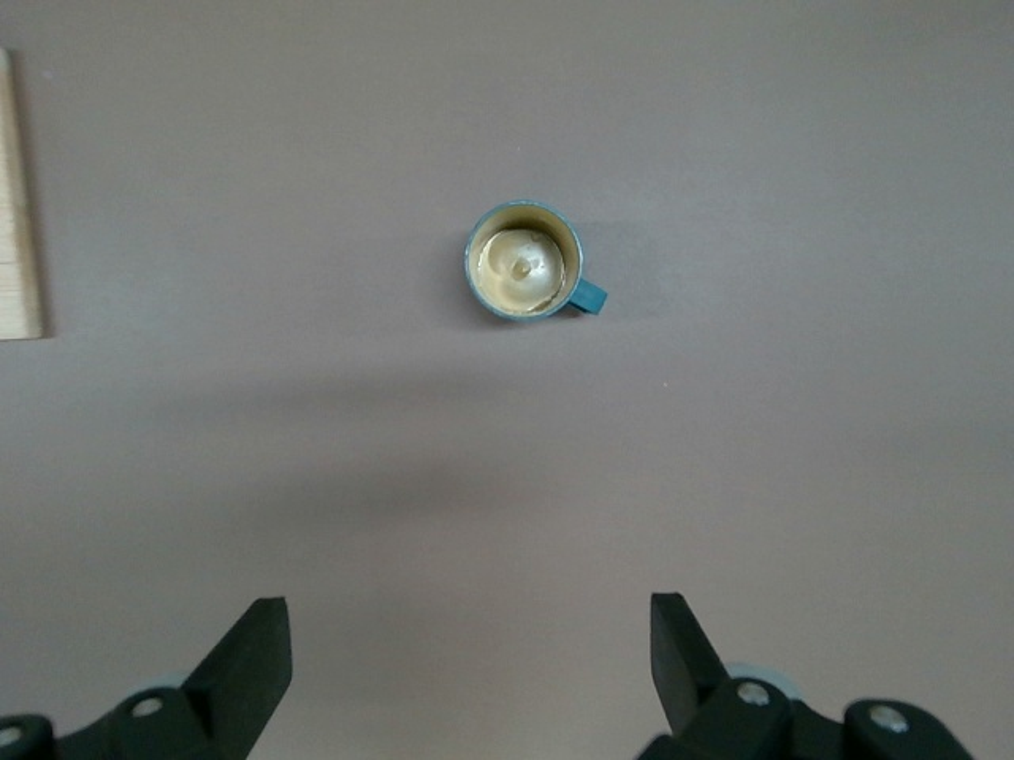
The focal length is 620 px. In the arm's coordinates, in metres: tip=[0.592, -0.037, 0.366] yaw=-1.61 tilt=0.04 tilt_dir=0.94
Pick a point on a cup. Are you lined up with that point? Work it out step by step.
Cup: pixel (525, 262)
Where the gripper would land: (509, 411)
Error right in the picture ≈ 0.016 m
Error up in the picture ≈ 0.127 m
Picture right, in the arm's axes = (cos(yaw), sin(yaw)) = (cos(-1.61), sin(-1.61)) = (-0.039, -0.999)
Picture up, in the arm's axes = (-sin(yaw), cos(yaw)) = (0.999, -0.039)
Move = error right · picture right + error up · picture up = 0.016 · (-0.039, -0.999) + 0.127 · (0.999, -0.039) = (0.126, -0.021) m
Goal = tip + move = (0.592, -0.037) + (0.126, -0.021) = (0.718, -0.058) m
Length of the move = √(0.126² + (-0.021)²) = 0.128 m
Lined up (within 0.02 m)? 0.128 ≥ 0.02, so no
